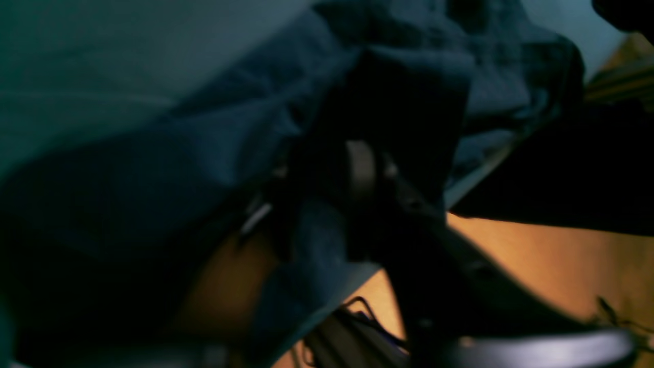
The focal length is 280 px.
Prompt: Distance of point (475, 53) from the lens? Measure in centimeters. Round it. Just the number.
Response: 22

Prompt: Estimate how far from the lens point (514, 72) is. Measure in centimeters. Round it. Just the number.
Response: 23

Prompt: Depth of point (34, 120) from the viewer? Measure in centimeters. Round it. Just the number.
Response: 14

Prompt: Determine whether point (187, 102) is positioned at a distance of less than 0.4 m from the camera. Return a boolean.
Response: True

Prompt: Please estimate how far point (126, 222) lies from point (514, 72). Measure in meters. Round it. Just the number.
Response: 0.29

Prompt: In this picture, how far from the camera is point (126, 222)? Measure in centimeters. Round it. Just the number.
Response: 13

